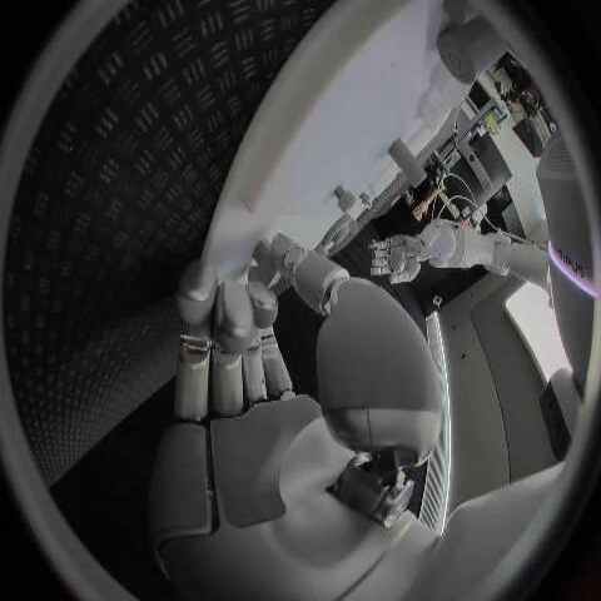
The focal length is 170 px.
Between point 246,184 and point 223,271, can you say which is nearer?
point 246,184

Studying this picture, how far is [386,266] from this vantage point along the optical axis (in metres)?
0.439

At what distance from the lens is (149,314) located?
0.285 ft

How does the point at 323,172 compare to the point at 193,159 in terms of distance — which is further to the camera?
the point at 323,172

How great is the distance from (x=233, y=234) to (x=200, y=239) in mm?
19

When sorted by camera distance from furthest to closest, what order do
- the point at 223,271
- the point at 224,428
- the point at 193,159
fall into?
the point at 223,271 → the point at 224,428 → the point at 193,159

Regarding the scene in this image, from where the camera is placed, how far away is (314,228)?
200 mm

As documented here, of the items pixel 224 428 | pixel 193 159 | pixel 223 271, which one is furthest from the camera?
pixel 223 271

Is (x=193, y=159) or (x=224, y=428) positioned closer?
(x=193, y=159)

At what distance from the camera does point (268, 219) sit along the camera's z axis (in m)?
0.106

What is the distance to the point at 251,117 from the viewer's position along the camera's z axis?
0.165 feet

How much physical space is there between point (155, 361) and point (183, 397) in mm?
110

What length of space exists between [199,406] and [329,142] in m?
0.122

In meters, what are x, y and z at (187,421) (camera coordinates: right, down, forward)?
(-0.056, 0.050, 0.068)

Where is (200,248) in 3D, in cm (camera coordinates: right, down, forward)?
(-5.5, -2.4, 8.8)

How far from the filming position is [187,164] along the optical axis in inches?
1.87

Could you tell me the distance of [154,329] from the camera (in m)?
0.102

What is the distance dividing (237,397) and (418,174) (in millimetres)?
188

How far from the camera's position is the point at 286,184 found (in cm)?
6.8

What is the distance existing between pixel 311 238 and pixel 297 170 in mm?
158

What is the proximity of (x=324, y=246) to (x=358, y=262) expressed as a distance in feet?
4.309

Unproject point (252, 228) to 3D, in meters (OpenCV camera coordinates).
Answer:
(-0.028, -0.036, 0.102)

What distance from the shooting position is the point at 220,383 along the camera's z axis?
0.275 ft
